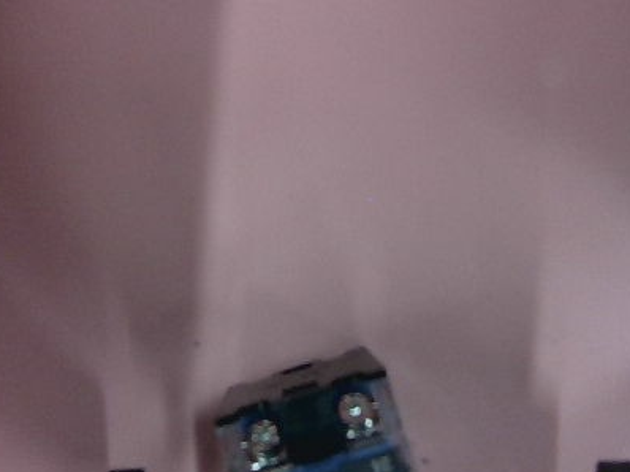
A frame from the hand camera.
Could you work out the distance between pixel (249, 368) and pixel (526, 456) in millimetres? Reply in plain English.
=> Around 61mm, point to point.
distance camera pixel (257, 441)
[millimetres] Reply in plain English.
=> 122mm or so.
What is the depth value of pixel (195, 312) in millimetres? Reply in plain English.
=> Roughly 151mm.
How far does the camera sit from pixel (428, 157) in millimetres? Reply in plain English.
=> About 144mm from the camera.
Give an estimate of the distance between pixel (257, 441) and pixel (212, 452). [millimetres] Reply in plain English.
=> I'd say 38mm.
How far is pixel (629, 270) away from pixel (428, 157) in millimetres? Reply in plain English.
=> Looks like 46mm.
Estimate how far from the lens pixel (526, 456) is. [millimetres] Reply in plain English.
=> Looks like 155mm.
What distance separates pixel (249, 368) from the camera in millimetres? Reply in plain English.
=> It's 153mm away.
